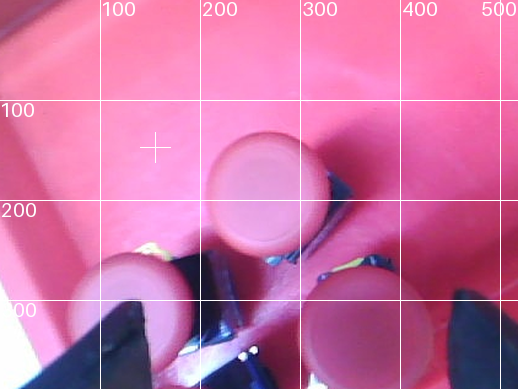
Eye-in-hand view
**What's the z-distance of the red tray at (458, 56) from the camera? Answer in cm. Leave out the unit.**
25

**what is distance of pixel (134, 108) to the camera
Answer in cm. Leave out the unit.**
28

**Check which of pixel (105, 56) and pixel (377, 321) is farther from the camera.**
pixel (105, 56)

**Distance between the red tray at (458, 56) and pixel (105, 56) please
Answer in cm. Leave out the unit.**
16

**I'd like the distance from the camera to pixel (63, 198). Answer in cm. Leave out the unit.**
28

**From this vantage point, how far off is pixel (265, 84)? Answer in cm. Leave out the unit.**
27

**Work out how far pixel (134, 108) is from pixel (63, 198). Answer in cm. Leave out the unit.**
5

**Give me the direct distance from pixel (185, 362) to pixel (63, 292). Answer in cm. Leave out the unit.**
6

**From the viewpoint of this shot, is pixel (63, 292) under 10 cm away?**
nope

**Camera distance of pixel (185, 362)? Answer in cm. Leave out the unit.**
26

